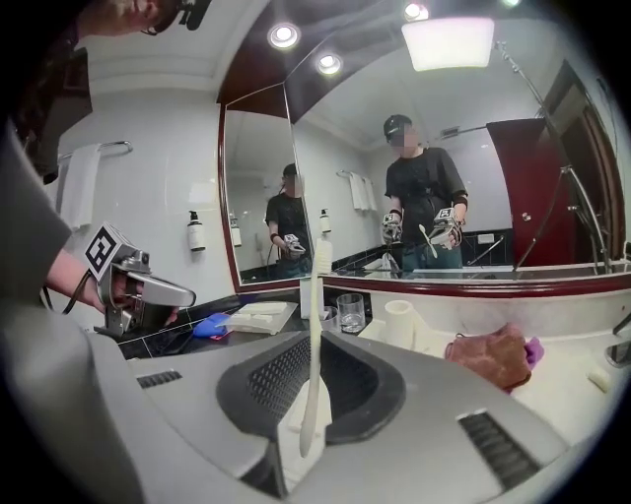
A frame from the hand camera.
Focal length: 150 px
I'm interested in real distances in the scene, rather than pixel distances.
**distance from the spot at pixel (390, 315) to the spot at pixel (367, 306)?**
16.2 cm

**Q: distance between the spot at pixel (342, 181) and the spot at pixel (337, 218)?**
39.6 cm

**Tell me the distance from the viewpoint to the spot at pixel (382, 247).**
177.4 cm

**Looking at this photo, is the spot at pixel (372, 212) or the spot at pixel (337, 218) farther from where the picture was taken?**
the spot at pixel (372, 212)

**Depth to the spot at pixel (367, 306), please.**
43.7 cm

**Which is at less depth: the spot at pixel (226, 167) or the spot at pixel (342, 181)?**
the spot at pixel (226, 167)

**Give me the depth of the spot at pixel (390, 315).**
27.9 cm

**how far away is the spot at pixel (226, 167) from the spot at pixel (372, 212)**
151.5 cm

